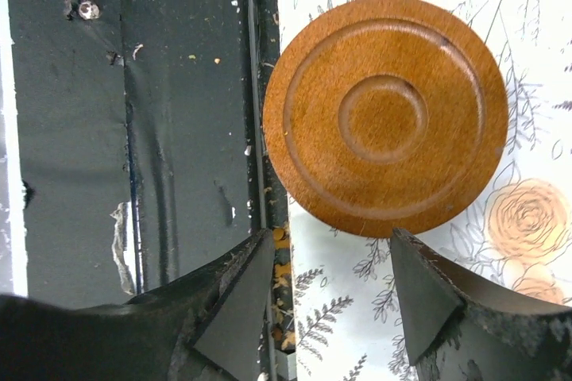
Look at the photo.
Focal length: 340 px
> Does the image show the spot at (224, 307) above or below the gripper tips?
below
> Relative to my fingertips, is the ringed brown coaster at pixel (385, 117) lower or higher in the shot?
higher
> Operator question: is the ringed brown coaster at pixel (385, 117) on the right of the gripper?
yes
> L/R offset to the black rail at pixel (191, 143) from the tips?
7.0 cm to the left
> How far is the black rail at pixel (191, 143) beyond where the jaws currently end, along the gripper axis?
approx. 4.7 cm
